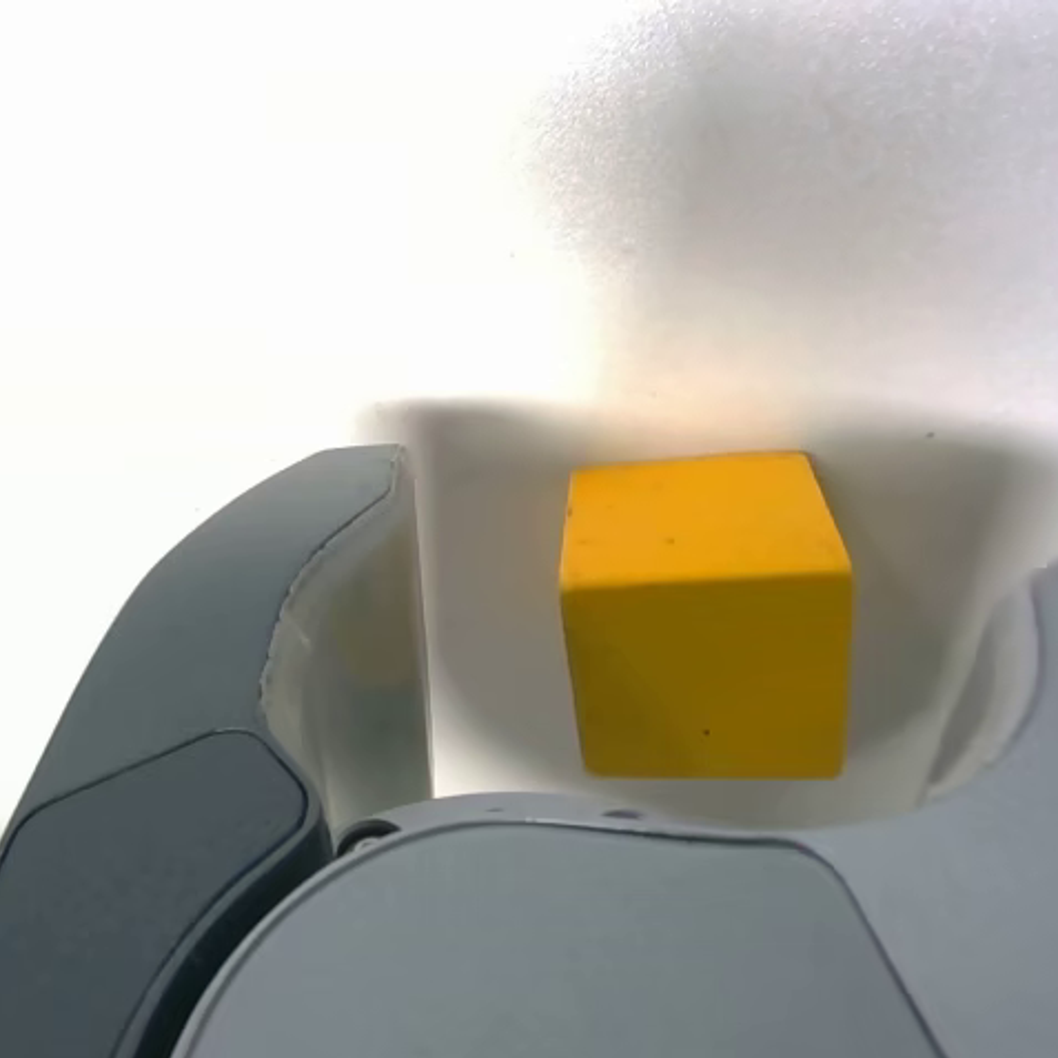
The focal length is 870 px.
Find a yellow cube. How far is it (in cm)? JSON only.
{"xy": [706, 571], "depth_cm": 12.2}
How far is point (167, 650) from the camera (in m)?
0.087
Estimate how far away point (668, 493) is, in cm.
14.5
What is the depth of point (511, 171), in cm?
13.9
